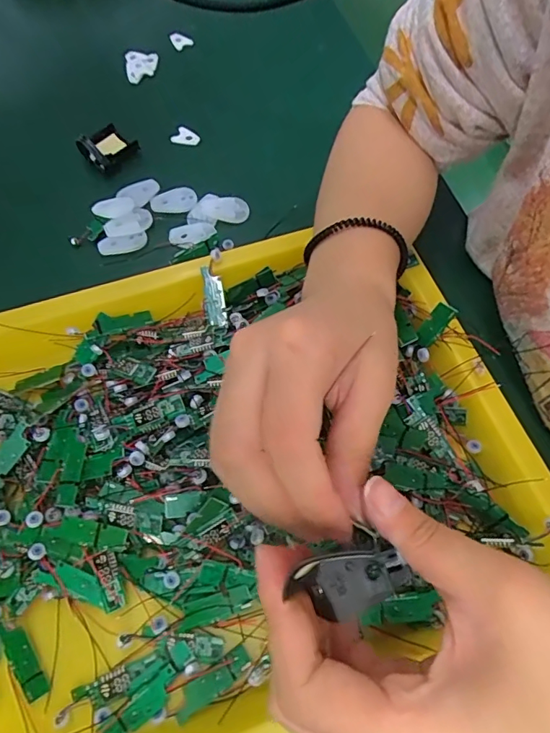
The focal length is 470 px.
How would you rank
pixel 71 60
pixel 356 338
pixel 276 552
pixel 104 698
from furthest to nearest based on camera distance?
pixel 71 60 → pixel 104 698 → pixel 356 338 → pixel 276 552

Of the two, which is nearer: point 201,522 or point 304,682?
point 304,682

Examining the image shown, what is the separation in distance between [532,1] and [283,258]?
17.6cm

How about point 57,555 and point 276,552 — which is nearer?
point 276,552

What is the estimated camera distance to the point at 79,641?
239mm

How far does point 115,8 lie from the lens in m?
0.553

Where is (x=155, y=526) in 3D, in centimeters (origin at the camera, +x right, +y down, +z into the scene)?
(-6.3, 8.5, 24.9)

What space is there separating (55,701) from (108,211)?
0.309 meters

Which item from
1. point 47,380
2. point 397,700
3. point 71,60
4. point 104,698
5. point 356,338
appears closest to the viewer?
point 397,700

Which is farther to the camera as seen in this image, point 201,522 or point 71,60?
point 71,60

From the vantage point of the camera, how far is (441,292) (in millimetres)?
306

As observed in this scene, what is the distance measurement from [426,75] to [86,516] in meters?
0.298

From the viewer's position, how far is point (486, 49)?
8.82 inches

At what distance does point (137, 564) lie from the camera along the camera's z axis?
245 mm

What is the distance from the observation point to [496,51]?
221mm

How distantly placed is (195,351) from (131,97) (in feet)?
1.059

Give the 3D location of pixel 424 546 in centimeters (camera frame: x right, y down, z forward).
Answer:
(4.7, 5.7, 14.9)

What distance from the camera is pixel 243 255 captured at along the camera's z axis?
31.1 cm

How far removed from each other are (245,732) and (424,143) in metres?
0.322

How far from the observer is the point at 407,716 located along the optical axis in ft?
0.399

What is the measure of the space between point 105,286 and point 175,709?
235 millimetres

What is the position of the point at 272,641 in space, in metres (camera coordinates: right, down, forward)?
(-0.001, 0.080, 0.138)

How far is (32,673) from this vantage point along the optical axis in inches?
9.16
